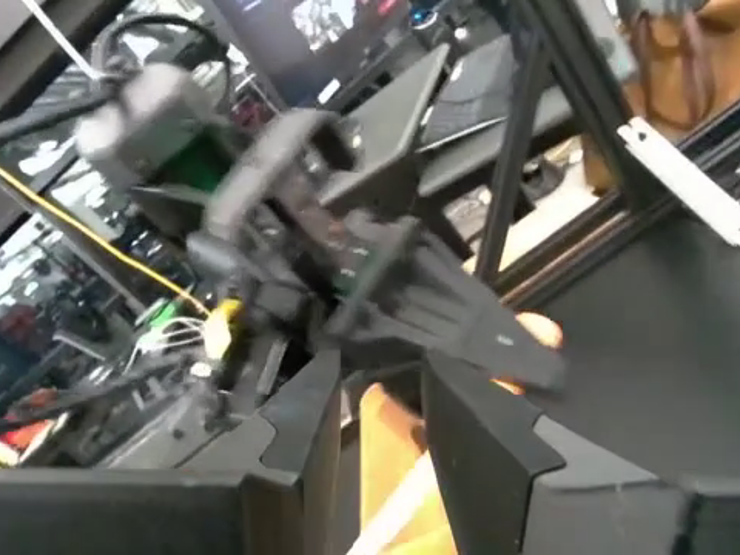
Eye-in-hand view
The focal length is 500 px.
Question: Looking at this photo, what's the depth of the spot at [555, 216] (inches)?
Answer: Approximately 26.1 in

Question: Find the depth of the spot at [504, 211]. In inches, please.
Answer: Approximately 20.0 in

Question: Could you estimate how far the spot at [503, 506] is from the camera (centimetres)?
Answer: Approximately 6.7 cm

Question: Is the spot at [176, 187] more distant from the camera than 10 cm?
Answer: Yes

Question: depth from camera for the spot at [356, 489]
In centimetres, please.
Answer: Approximately 52.3 cm

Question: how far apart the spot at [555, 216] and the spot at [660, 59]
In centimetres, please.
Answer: Approximately 65.1 cm

